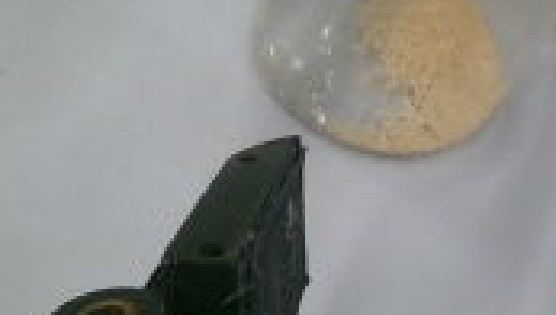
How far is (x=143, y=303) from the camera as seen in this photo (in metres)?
0.075

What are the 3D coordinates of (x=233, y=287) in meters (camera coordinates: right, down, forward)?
(-0.004, 0.014, 0.074)

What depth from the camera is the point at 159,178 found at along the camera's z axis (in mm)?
187

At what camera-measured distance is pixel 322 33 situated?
176 mm

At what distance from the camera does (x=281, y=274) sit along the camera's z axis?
0.304 ft

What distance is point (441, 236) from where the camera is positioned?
0.191m

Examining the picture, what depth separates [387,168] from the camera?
0.654ft

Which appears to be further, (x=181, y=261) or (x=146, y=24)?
(x=146, y=24)

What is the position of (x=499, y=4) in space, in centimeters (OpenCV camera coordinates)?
(4.9, -3.4, 15.1)

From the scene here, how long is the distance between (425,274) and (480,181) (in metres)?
0.037

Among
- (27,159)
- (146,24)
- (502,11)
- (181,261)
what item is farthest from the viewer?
(146,24)

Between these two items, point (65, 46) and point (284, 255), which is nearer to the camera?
point (284, 255)

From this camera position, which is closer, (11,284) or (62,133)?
(11,284)

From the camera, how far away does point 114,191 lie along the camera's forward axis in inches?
7.22

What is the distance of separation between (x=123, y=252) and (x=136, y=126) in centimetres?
3.6

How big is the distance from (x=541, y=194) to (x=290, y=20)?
92 millimetres

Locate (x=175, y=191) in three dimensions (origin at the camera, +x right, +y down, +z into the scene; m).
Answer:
(-0.025, 0.009, 0.186)

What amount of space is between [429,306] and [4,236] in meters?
0.104

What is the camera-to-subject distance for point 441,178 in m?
0.201

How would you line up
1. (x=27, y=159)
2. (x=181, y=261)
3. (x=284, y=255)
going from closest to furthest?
(x=181, y=261) < (x=284, y=255) < (x=27, y=159)

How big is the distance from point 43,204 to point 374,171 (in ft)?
0.280

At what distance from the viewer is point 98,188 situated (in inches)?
7.22

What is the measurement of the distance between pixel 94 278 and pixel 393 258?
74 mm
